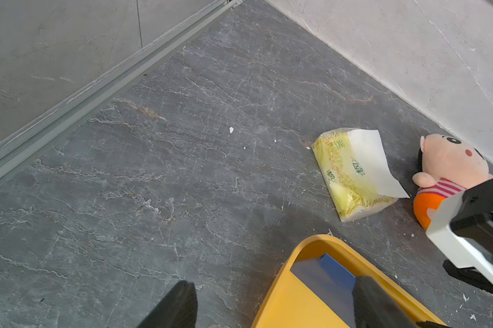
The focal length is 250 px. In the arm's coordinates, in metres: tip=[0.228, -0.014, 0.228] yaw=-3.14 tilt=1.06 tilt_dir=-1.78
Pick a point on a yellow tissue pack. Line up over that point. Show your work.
Yellow tissue pack: at (364, 188)
Where the gripper would land: (205, 310)
Gap right in the picture ≈ 0.195 m
Gap up in the picture ≈ 0.140 m
Picture right, in the arm's axes = (cos(yaw), sin(yaw)) = (cos(-3.14), sin(-3.14)) = (-1.000, -0.002)
Picture up, in the arm's axes = (-sin(yaw), cos(yaw)) = (0.002, -1.000)
Move = gap right * picture right + gap up * picture up = 0.195 * (-1.000, -0.002) + 0.140 * (0.002, -1.000) = (-0.195, -0.140) m
Target = tip + move = (0.228, -0.014) + (-0.195, -0.140) = (0.033, -0.154) m
Length of the move = sqrt((-0.195)^2 + (-0.140)^2) = 0.240 m
Lined up before moving (within 0.02 m)? 0.240 >= 0.02, so no
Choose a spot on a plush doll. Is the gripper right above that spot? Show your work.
Plush doll: at (452, 164)
Where the gripper would land: (205, 310)
Gap right in the picture ≈ 0.356 m
Gap up in the picture ≈ 0.190 m
Picture right, in the arm's axes = (cos(yaw), sin(yaw)) = (cos(-3.14), sin(-3.14)) = (-1.000, -0.002)
Picture up, in the arm's axes = (-sin(yaw), cos(yaw)) = (0.002, -1.000)
Move = gap right * picture right + gap up * picture up = 0.356 * (-1.000, -0.002) + 0.190 * (0.002, -1.000) = (-0.356, -0.191) m
Target = tip + move = (0.228, -0.014) + (-0.356, -0.191) = (-0.128, -0.205) m
Length of the move = sqrt((-0.356)^2 + (-0.191)^2) = 0.404 m
Lined up (within 0.02 m)? 0.404 >= 0.02, so no
